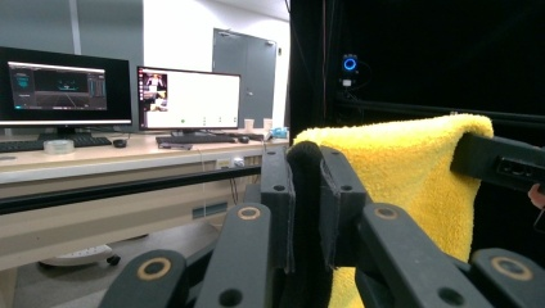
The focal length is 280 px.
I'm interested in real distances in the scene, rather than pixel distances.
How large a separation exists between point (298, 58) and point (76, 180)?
111.3cm

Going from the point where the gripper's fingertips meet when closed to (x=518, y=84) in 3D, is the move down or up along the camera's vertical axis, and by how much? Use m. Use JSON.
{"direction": "up", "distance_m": 0.242}

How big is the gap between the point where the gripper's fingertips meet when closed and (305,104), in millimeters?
1381

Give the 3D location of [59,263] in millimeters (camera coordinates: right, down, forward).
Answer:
(-1120, 584, 1458)

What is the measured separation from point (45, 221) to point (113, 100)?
0.669 m

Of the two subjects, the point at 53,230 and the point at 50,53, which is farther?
the point at 50,53

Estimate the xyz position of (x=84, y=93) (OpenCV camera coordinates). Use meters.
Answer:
(-0.945, -0.306, 1.392)

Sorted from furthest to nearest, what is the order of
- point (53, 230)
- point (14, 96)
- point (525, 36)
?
1. point (14, 96)
2. point (53, 230)
3. point (525, 36)

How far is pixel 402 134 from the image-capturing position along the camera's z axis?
13.9 centimetres

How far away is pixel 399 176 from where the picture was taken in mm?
134

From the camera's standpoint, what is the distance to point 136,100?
1547 mm

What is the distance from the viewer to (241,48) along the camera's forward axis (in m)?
4.526

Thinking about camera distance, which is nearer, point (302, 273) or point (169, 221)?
point (302, 273)

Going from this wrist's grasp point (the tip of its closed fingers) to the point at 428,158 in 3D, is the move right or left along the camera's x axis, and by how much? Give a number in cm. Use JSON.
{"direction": "right", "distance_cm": 7.4}

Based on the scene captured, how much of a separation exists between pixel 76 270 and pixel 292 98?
149.9 cm

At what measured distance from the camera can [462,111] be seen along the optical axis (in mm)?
1045

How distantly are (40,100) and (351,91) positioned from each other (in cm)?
151.2

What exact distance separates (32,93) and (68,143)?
1.209 ft

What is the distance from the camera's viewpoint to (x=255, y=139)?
1770mm

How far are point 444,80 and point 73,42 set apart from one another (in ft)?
6.021

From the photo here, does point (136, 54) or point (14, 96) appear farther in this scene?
point (136, 54)

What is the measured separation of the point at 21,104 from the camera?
1269mm

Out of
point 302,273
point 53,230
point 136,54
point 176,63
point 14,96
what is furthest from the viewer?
point 176,63

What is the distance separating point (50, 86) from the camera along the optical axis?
131.7cm

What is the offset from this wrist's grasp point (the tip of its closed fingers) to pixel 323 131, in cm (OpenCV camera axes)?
(1.0, -1.6, 0.1)

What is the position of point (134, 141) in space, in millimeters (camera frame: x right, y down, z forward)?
(-727, -62, 1470)

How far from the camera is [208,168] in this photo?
1446 millimetres
